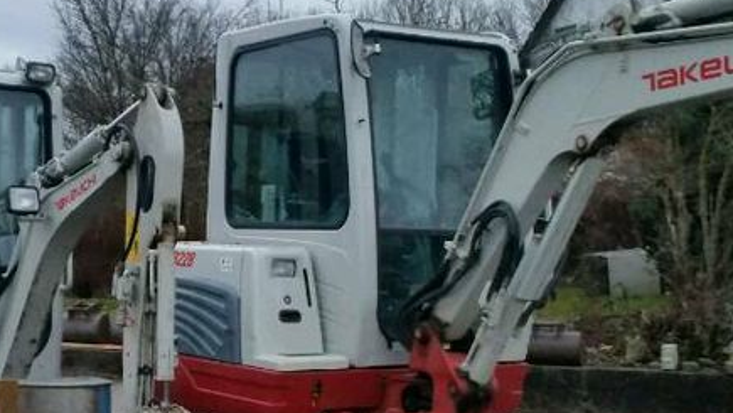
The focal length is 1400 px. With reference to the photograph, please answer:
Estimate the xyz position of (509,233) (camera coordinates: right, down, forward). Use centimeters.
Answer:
(66, 13, 662)

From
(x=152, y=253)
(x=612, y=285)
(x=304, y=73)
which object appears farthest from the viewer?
(x=612, y=285)

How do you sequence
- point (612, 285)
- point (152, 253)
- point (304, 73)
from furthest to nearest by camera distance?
point (612, 285), point (304, 73), point (152, 253)

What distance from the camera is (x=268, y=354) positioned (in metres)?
6.91

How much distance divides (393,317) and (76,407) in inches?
91.9

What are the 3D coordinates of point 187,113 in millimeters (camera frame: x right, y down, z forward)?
(-2368, -1235, 18574)

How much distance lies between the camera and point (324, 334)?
279 inches

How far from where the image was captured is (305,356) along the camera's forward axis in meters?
6.97

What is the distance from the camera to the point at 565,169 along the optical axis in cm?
658

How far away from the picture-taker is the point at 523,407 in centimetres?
1381

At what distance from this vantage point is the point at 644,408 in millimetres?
13201

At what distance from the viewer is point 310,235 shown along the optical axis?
7.16 metres

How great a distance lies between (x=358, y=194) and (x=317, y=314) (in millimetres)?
647

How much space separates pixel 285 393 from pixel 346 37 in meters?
1.77

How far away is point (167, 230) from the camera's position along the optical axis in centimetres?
603

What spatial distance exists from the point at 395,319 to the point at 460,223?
58cm

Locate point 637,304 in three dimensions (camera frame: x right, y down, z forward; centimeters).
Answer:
(332, 122, 1775)

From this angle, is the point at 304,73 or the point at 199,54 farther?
the point at 199,54

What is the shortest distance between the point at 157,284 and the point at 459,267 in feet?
4.98

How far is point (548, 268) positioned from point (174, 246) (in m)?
1.75

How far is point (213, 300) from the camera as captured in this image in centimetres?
725

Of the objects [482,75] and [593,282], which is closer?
[482,75]
